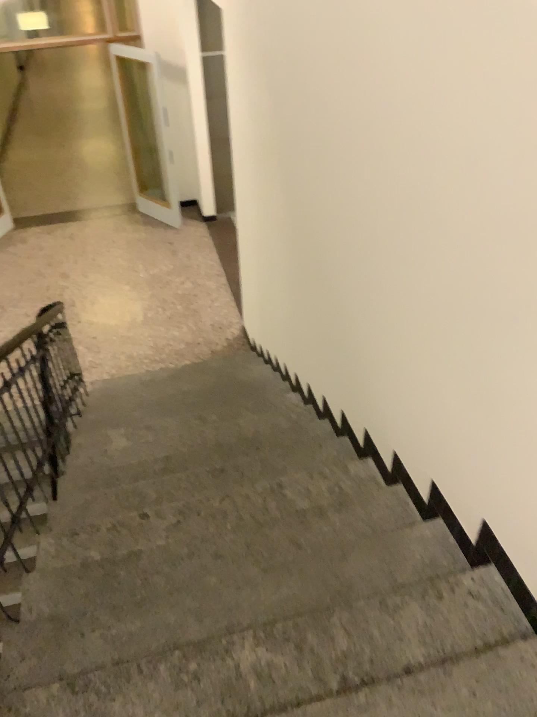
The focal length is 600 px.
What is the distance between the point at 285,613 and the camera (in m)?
1.90

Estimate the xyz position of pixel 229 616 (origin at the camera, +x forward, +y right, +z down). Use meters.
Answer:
(1.92, -0.12, 0.85)

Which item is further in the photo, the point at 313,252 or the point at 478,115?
the point at 313,252

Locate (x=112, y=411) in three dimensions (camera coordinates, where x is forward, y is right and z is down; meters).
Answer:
(4.38, -1.14, 0.44)

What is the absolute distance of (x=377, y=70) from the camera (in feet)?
6.79

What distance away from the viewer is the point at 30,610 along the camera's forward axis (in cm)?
212

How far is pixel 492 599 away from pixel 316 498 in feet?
3.08

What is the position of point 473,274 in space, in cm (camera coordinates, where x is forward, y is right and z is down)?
(175, 60, -22)

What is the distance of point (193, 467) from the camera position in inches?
124

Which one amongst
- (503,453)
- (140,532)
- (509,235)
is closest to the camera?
(509,235)

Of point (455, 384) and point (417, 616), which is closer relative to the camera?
point (417, 616)

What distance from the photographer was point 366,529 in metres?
2.29

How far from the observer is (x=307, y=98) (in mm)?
2883

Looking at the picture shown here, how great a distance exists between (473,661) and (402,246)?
4.44ft

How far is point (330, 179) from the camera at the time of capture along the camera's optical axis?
285 cm

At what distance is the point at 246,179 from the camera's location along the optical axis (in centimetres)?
441

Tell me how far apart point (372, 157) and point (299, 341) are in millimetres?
1815

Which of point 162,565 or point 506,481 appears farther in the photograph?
point 162,565

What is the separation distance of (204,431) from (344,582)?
1.80m

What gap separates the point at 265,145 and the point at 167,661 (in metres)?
3.20

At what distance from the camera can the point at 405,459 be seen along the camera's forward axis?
2.58 m

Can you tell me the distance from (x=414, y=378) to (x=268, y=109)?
7.48ft

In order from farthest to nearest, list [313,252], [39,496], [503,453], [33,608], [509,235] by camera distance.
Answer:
[313,252]
[39,496]
[33,608]
[503,453]
[509,235]
